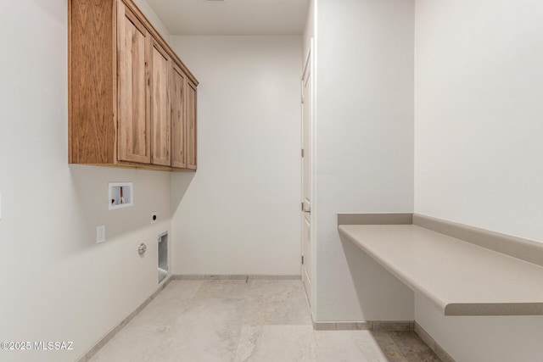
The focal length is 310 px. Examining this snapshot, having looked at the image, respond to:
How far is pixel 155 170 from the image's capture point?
10.3 feet

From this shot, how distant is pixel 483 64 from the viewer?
1.58 metres

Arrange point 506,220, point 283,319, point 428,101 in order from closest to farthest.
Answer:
point 506,220 < point 428,101 < point 283,319

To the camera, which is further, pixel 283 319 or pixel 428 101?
pixel 283 319

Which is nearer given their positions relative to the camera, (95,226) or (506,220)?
(506,220)

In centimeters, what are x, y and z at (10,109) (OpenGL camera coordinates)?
(-122, 33, -144)

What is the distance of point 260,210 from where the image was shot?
3627mm

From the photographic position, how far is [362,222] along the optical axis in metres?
2.35

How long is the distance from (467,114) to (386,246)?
34.4 inches

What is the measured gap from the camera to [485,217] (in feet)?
5.15

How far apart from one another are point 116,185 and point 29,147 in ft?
2.68

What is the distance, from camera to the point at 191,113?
134 inches

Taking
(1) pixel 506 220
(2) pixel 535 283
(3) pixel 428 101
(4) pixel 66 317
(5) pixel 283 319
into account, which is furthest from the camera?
(5) pixel 283 319

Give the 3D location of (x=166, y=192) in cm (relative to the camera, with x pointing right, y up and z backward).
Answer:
(-118, -13, -347)

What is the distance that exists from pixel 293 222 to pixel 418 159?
5.54ft

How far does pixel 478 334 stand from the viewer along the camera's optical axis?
164 cm

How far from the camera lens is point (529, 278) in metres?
1.10

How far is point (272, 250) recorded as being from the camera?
11.9 feet

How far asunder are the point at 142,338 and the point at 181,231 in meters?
1.49

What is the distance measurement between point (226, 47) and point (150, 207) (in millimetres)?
2028

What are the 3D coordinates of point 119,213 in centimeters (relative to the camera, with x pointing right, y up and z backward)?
(-118, -25, -239)

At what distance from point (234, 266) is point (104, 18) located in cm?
274

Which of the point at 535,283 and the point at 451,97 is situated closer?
the point at 535,283
